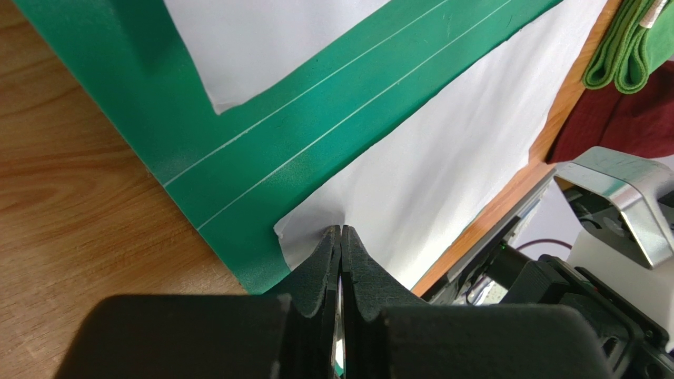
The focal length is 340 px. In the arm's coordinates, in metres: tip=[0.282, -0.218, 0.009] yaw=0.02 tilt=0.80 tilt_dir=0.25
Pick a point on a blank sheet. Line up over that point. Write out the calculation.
Blank sheet: at (444, 157)
Where the gripper would land: (331, 229)
Error right in the picture ≈ 0.094 m
Error up in the picture ≈ -0.006 m, after correcting for the viewing angle (in raw pixels, the point is above the landing spot)
Picture right, in the arm's axes = (cos(yaw), sin(yaw)) = (cos(0.02), sin(0.02)) = (1.000, 0.020)
Picture up, in the arm's axes = (-sin(yaw), cos(yaw)) = (-0.020, 1.000)
Move = error right × picture right + error up × picture up = 0.094 × (1.000, 0.020) + (-0.006) × (-0.020, 1.000) = (0.094, -0.004) m
New position = tip + move = (0.282, -0.218) + (0.094, -0.004) = (0.376, -0.222) m
Distance to move = √(0.094² + (-0.004)²) = 0.094 m
Already lined up (within 0.02 m)? 0.094 ≥ 0.02, so no
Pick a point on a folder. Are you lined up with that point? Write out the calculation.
Folder: at (237, 150)
Where the gripper would land: (331, 229)
Error right in the picture ≈ -0.036 m
Error up in the picture ≈ 0.061 m
Picture right, in the arm's axes = (cos(yaw), sin(yaw)) = (cos(0.02), sin(0.02)) = (1.000, 0.020)
Picture up, in the arm's axes = (-sin(yaw), cos(yaw)) = (-0.020, 1.000)
Move = error right × picture right + error up × picture up = -0.036 × (1.000, 0.020) + 0.061 × (-0.020, 1.000) = (-0.037, 0.060) m
New position = tip + move = (0.282, -0.218) + (-0.037, 0.060) = (0.245, -0.158) m
Distance to move = √((-0.037)² + 0.060²) = 0.070 m
Lined up (within 0.02 m)? 0.070 ≥ 0.02, so no
